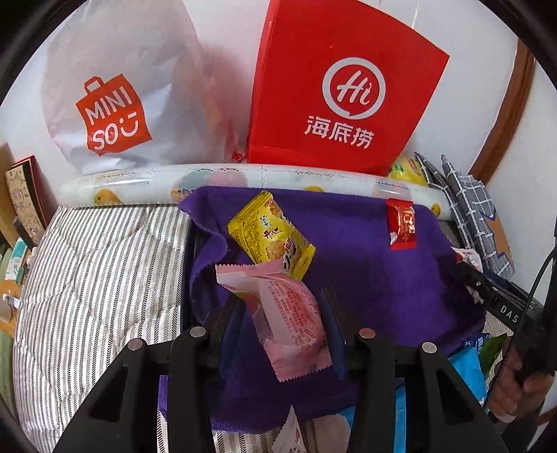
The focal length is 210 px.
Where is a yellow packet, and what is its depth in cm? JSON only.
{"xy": [272, 235], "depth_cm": 16.9}
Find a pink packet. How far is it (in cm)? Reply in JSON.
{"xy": [289, 314], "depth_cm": 9.4}
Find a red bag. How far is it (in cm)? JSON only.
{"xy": [345, 91], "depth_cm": 20.4}
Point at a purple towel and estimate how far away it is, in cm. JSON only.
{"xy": [366, 265], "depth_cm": 22.6}
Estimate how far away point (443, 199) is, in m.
0.321
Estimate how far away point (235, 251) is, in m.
0.198
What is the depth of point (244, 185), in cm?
21.6
